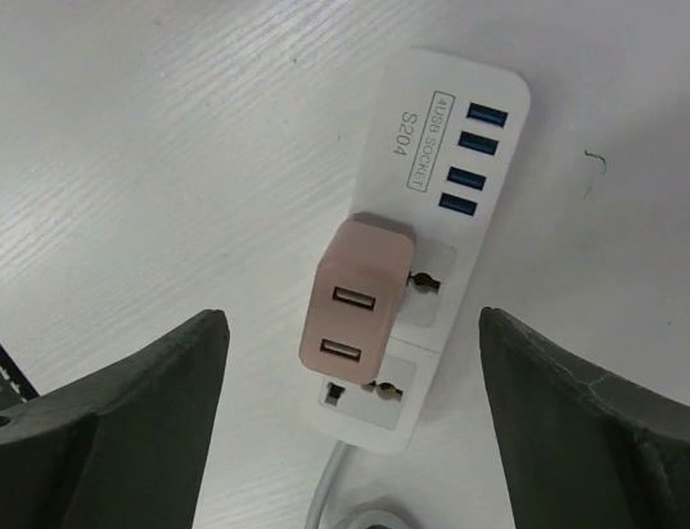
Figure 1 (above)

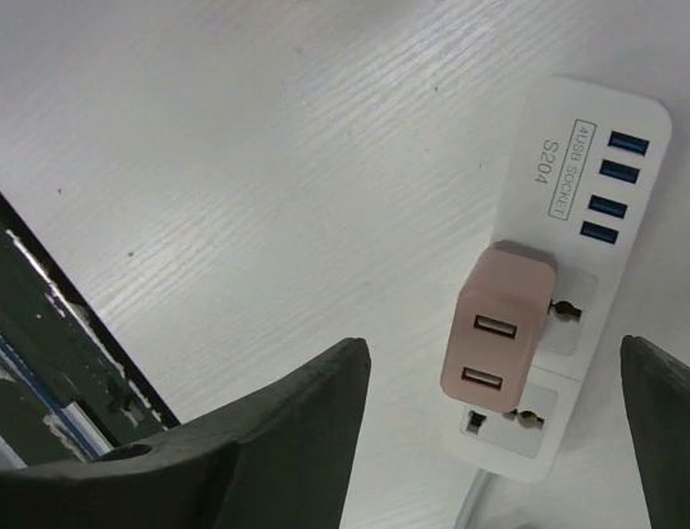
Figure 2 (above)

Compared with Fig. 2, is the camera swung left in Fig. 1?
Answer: No.
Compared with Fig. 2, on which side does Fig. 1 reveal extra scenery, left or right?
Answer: Right.
